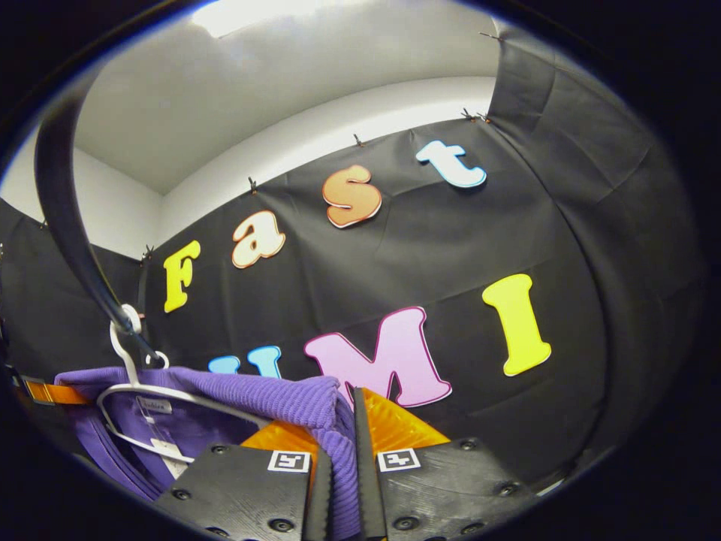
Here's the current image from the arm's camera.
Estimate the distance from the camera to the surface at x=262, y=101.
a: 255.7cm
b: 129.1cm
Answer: b
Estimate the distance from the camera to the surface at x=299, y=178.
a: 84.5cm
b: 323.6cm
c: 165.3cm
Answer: a
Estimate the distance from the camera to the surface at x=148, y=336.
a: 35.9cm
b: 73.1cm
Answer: b
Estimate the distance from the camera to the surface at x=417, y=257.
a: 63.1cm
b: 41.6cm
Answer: a
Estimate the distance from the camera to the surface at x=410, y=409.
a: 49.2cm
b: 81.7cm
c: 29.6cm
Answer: a
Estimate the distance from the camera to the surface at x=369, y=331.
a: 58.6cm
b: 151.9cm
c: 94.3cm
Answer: a
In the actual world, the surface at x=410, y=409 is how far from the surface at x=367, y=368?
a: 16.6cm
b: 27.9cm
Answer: a
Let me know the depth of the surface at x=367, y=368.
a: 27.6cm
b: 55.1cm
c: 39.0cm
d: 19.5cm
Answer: b
